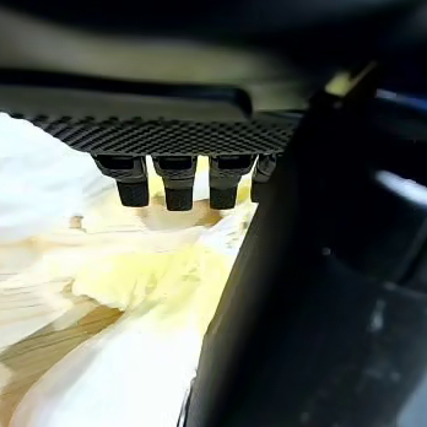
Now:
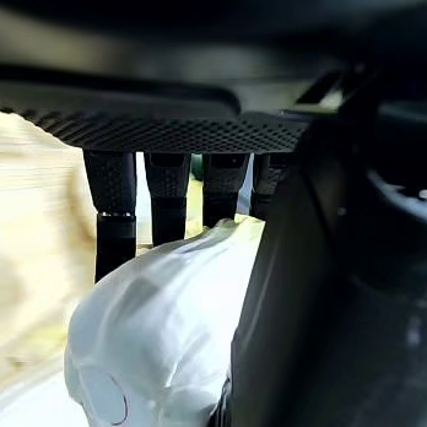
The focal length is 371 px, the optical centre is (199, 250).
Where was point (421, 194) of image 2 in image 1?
on the gripper
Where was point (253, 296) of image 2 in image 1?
on the gripper
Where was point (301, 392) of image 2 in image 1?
on the gripper
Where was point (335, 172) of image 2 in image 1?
on the gripper
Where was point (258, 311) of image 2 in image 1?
on the gripper
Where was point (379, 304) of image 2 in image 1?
on the gripper
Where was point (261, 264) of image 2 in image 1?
on the gripper
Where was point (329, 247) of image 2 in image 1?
on the gripper
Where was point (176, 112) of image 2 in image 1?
on the gripper
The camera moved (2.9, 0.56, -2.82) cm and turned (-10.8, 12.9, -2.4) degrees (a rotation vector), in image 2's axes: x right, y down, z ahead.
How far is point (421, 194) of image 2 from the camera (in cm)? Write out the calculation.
Same point in image 1: it moves with the camera, so can't triangulate
Depth by eye ≈ 4.4 cm
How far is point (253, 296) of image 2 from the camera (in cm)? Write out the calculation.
Same point in image 1: it moves with the camera, so can't triangulate
Depth by eye ≈ 6.4 cm
